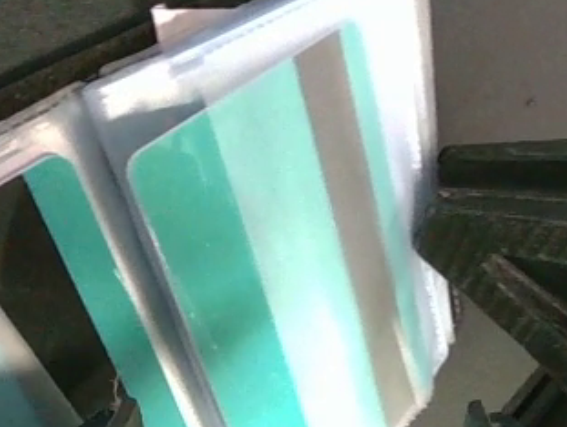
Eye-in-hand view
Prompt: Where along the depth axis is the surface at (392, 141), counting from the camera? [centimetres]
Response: 14.2 cm.

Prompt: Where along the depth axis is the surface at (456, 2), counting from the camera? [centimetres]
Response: 17.3 cm.

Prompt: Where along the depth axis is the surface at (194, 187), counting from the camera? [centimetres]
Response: 10.6 cm.

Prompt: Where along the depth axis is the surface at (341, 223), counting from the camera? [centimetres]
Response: 13.3 cm.

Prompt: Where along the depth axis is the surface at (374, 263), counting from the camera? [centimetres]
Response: 14.3 cm.

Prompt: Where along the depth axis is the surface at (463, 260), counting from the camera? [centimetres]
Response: 14.7 cm.

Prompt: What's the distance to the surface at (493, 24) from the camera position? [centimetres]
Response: 18.9 cm.

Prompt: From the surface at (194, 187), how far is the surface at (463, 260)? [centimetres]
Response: 6.6 cm.

